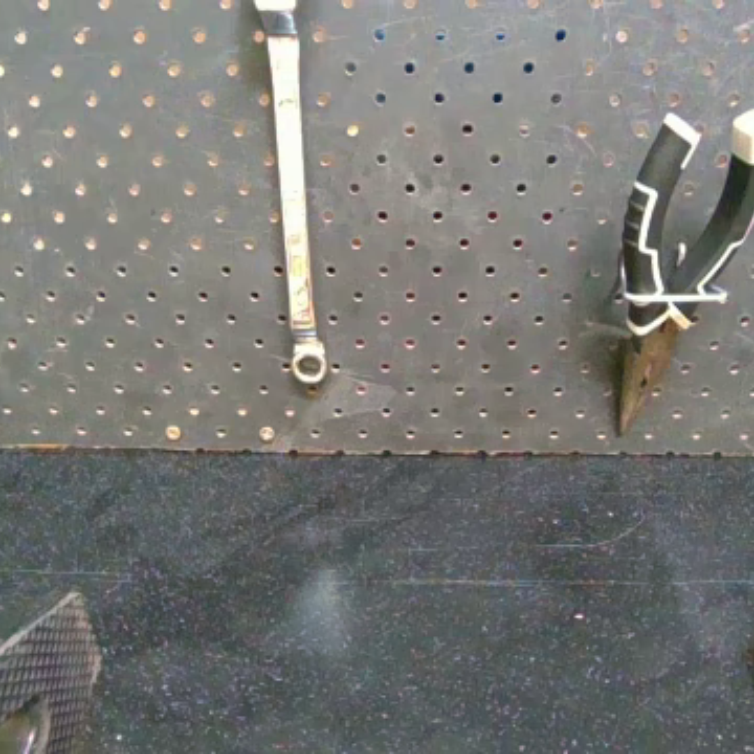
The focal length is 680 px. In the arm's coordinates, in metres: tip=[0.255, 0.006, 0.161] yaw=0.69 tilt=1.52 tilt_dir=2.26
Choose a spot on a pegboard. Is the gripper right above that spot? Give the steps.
Pegboard: at (3, 252)
Spot straight below the gripper: below the picture
Gap right in the picture ≈ -0.216 m
Gap up in the picture ≈ 0.243 m
Picture right, in the arm's axes = (cos(yaw), sin(yaw)) = (cos(0.69), sin(0.69)) = (0.771, 0.637)
Picture up, in the arm's axes = (-sin(yaw), cos(yaw)) = (-0.637, 0.771)
Move = gap right · picture right + gap up · picture up = -0.216 · (0.771, 0.637) + 0.243 · (-0.637, 0.771) = (-0.321, 0.050) m
Goal = tip + move = (0.255, 0.006) + (-0.321, 0.050) = (-0.066, 0.056) m
Distance to move = √((-0.321)² + 0.050²) = 0.325 m
Lined up (within 0.02 m)? 0.325 ≥ 0.02, so no
